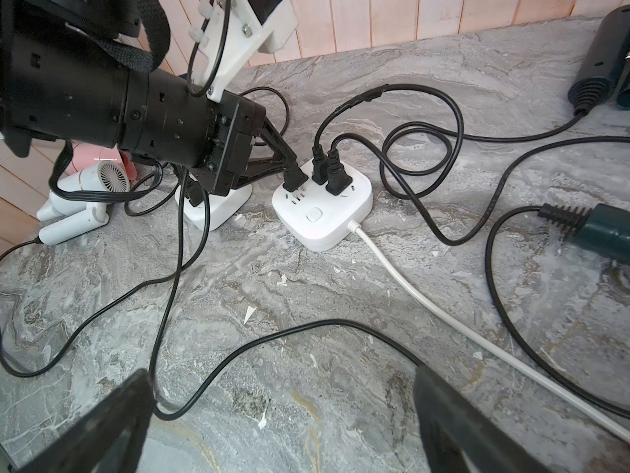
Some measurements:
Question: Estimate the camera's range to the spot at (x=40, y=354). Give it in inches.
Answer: 12.7 in from the camera.

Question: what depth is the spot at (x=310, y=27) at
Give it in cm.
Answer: It's about 52.8 cm away.

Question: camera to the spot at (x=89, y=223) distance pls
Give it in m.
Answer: 0.412 m.

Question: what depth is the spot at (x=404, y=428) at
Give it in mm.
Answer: Its depth is about 211 mm.

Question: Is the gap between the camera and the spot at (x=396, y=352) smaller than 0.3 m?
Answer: Yes

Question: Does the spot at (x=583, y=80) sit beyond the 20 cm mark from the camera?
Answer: Yes

